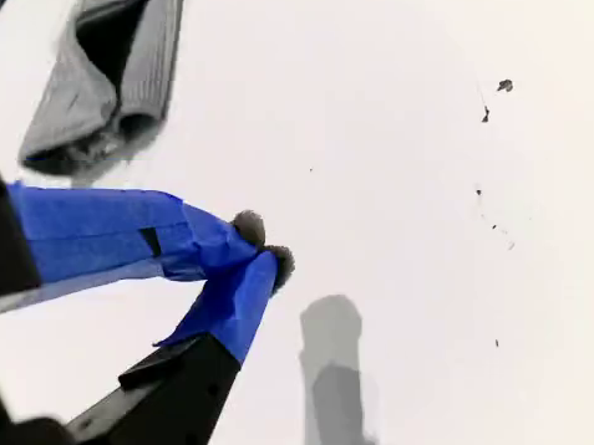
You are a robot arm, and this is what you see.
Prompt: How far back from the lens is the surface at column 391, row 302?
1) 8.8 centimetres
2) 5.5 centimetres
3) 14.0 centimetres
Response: 3

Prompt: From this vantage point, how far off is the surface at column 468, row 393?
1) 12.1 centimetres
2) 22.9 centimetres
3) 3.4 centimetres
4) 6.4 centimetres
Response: 1

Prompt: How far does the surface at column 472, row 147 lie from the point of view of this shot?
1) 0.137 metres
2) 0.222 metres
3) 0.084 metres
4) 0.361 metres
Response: 1

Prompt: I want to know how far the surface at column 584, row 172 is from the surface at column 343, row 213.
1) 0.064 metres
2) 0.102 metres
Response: 1

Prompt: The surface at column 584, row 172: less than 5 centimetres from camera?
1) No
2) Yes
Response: 1

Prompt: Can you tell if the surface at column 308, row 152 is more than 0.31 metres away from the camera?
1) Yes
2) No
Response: 2

